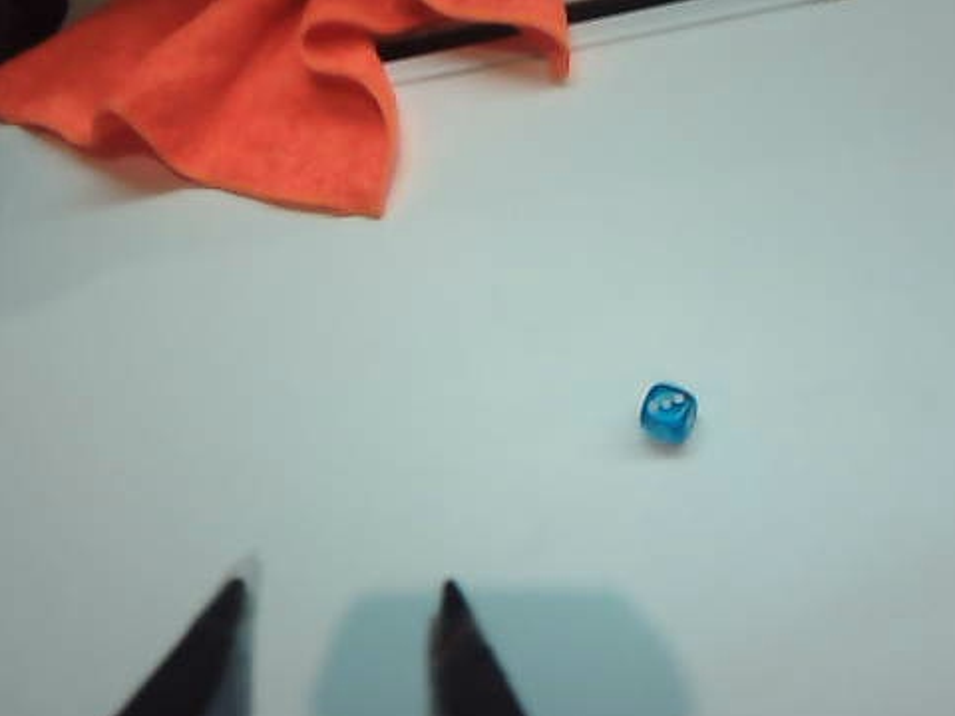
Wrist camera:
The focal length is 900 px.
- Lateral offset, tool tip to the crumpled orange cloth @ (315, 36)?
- 1.5 inches to the left
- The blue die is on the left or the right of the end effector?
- Right
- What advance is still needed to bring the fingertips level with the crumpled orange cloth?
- Approximately 11.2 inches
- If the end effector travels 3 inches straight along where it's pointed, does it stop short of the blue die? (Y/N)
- Y
